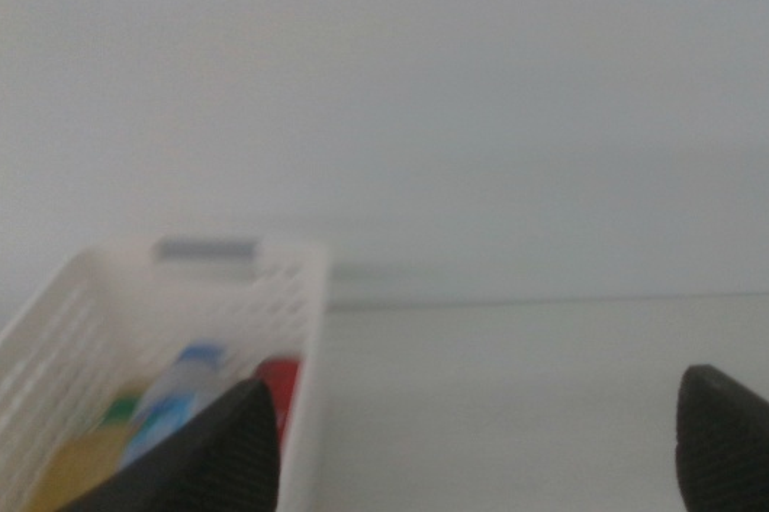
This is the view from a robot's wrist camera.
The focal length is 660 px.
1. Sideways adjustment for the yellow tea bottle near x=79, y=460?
261 mm left
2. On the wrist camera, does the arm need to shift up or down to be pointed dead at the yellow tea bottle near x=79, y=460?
down
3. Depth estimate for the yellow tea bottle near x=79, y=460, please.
around 448 mm
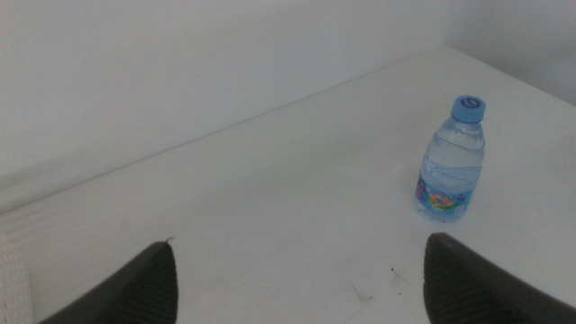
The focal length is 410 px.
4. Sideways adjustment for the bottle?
176 mm right
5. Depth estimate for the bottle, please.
around 445 mm
